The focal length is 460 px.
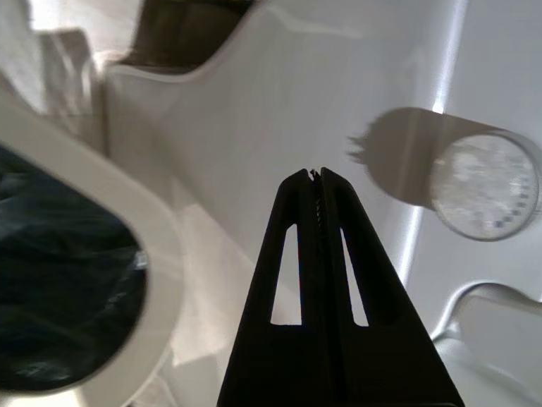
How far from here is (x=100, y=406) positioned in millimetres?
267

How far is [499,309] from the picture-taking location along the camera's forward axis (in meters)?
0.208

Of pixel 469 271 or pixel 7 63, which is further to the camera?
pixel 7 63

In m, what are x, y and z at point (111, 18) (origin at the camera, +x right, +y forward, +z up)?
(-0.197, 0.566, 0.228)

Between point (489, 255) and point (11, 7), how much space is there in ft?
1.784

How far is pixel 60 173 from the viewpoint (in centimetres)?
24.9

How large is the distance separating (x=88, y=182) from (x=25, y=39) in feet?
1.206

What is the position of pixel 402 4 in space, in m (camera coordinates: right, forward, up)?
(0.058, 0.205, 0.089)

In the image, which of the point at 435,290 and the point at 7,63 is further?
the point at 7,63

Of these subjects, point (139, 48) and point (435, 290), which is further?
point (139, 48)

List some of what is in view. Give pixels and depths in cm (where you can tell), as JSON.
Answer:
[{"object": "waste bin", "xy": [153, 224], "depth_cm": 28.5}, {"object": "toilet bowl", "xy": [315, 76]}, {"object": "round flush button", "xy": [488, 185], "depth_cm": 18.7}]

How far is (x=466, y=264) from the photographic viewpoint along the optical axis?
0.207 meters

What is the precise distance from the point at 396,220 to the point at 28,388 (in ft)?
0.737

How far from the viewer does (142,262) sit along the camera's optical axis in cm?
29.2

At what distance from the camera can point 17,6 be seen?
1.667 ft

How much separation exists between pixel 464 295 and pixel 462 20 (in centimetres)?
12.0

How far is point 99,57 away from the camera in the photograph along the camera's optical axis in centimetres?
57.7

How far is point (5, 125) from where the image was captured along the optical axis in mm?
226
